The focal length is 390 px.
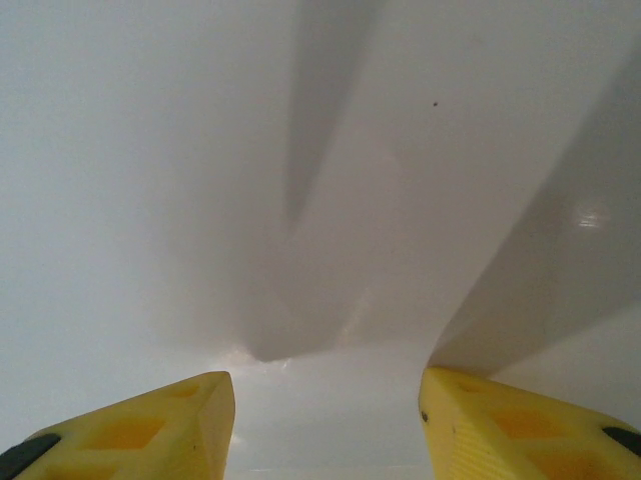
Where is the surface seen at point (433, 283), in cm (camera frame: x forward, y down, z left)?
(8.9, 1.0, -2.5)

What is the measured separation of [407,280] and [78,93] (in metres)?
0.089

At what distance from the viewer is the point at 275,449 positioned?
0.120m

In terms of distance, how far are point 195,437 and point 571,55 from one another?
0.094 meters

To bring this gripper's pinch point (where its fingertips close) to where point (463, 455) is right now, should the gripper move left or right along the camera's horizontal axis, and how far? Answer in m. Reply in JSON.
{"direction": "right", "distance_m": 0.024}

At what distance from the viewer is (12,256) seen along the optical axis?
0.378ft

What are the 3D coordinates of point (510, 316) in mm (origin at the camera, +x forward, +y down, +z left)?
(88, 17, -42)

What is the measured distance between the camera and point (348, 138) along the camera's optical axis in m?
0.082

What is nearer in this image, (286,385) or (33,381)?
(286,385)

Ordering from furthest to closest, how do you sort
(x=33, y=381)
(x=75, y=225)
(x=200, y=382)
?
(x=33, y=381)
(x=75, y=225)
(x=200, y=382)

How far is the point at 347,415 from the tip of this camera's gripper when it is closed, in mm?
21

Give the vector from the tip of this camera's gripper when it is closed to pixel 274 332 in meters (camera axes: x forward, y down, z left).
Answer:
(0.011, -0.011, 0.014)

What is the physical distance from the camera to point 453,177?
0.262ft

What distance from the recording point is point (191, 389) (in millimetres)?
81

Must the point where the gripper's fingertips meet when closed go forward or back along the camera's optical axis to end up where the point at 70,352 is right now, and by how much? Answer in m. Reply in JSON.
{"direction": "forward", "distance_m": 0.031}

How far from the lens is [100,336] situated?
11.9 cm

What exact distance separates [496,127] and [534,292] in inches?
1.45

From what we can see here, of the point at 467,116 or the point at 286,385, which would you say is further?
the point at 286,385

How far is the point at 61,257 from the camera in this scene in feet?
0.365

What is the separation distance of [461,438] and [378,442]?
4.6cm

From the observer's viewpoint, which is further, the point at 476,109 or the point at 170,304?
the point at 170,304

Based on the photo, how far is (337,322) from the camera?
99mm

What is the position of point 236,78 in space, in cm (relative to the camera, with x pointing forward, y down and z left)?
(8.2, -3.4, 1.8)

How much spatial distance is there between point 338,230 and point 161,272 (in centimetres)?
5.1

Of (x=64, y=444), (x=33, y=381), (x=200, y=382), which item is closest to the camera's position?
(x=64, y=444)

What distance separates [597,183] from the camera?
74 millimetres
